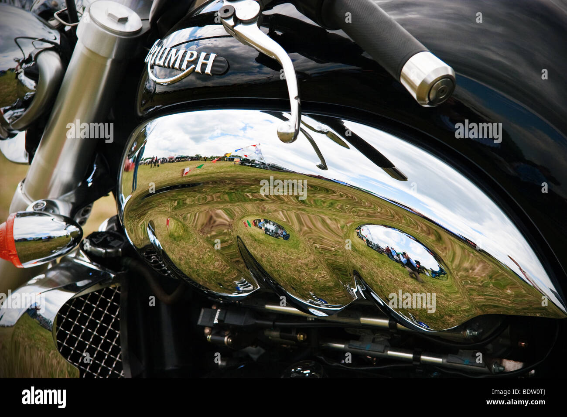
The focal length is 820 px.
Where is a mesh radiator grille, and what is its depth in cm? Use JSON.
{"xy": [92, 333], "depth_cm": 96.8}
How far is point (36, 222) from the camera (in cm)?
88.5
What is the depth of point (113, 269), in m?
0.98
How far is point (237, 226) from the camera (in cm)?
80.8
